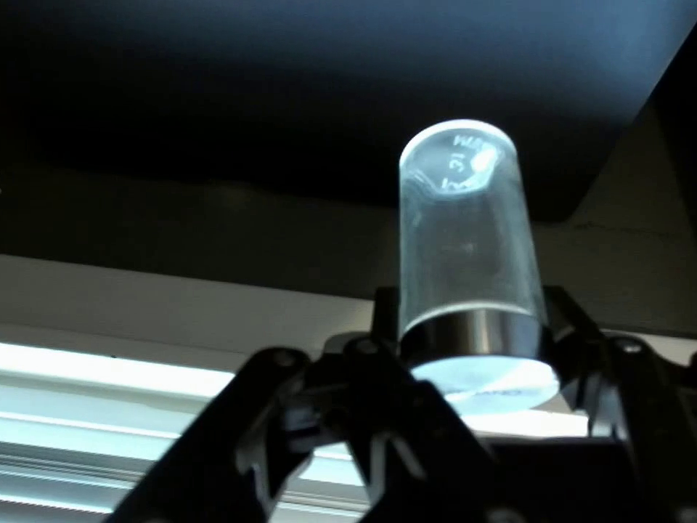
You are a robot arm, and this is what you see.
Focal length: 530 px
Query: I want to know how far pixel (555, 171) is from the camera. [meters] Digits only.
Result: 0.425
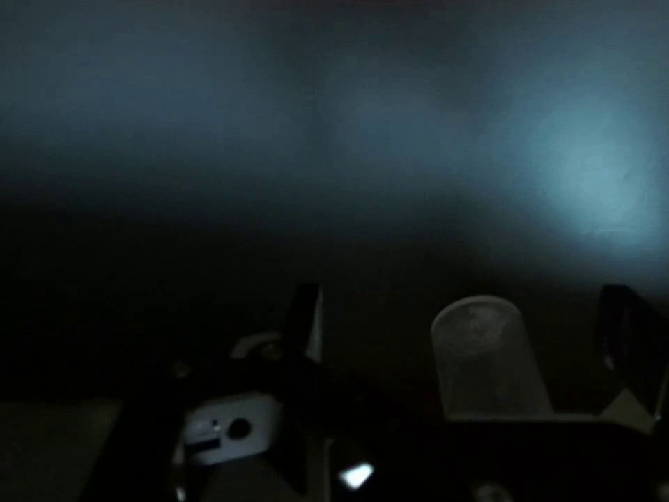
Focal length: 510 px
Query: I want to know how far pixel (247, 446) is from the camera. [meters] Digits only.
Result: 0.117
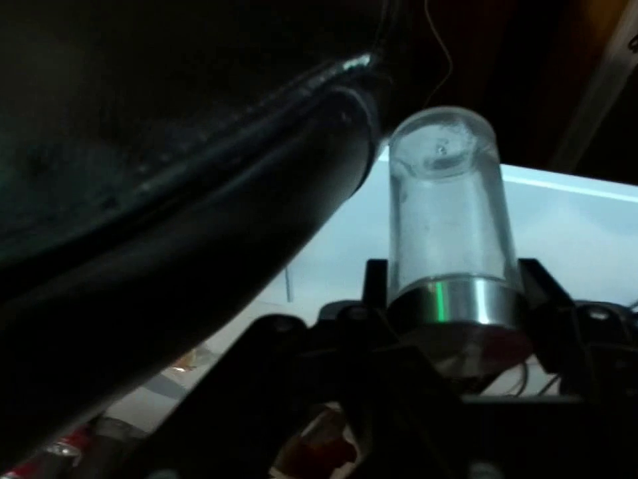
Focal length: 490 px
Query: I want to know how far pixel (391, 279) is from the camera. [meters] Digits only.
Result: 0.152
